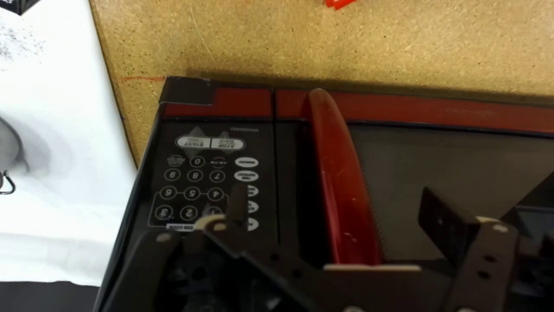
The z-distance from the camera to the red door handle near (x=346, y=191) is 17.8 cm.
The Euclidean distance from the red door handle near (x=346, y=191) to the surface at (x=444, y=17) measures 21.3 cm.
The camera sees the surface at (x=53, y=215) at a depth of 49.3 cm.
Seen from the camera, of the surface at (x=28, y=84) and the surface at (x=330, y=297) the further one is the surface at (x=28, y=84).
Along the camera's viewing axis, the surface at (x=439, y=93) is 34.9 cm out.
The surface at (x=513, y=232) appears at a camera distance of 11.6 cm.
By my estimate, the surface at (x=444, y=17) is 28.6 cm from the camera.
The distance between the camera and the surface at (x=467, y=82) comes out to 33.9 cm.
